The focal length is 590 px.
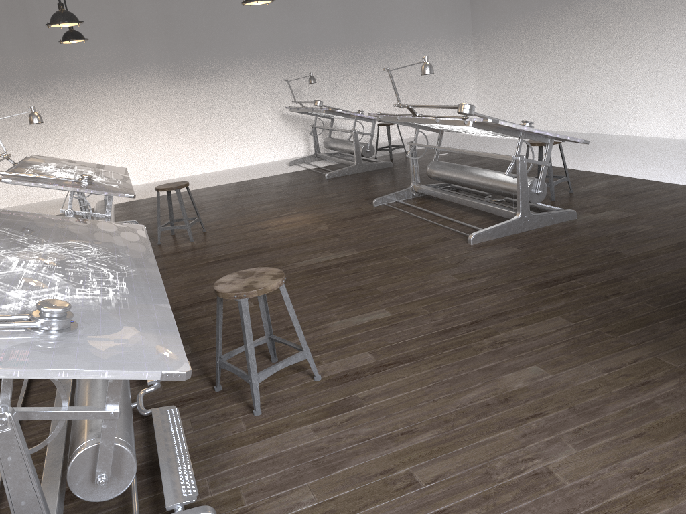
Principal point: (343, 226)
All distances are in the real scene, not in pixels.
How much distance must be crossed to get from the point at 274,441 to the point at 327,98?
8628mm

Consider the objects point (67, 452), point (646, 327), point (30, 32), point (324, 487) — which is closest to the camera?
point (324, 487)

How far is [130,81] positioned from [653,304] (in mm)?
8251

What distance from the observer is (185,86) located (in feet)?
31.0

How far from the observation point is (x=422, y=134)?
440 inches

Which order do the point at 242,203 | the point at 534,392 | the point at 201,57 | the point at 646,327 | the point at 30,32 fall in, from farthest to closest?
the point at 201,57, the point at 30,32, the point at 242,203, the point at 646,327, the point at 534,392

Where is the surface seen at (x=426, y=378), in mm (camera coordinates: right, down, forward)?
(367, 671, 2609)

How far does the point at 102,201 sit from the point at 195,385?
12.5 ft

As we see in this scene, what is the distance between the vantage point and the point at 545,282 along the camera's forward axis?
11.5 feet

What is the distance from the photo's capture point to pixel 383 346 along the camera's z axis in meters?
2.96

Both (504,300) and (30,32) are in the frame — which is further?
(30,32)

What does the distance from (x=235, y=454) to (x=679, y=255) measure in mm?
2920

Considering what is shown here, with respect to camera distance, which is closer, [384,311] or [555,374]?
[555,374]

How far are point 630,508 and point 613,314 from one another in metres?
1.39

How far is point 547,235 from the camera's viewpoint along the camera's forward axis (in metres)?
4.35

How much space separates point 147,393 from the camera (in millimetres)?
2787

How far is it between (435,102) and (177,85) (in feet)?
15.4

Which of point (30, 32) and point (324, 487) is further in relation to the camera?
point (30, 32)

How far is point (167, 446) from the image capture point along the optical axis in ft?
7.26

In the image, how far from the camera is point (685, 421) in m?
2.11

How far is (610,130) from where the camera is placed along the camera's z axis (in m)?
8.52

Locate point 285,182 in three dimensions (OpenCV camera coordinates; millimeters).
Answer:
(-770, -587, 7972)

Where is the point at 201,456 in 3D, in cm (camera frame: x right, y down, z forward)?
(-54, 88, 226)
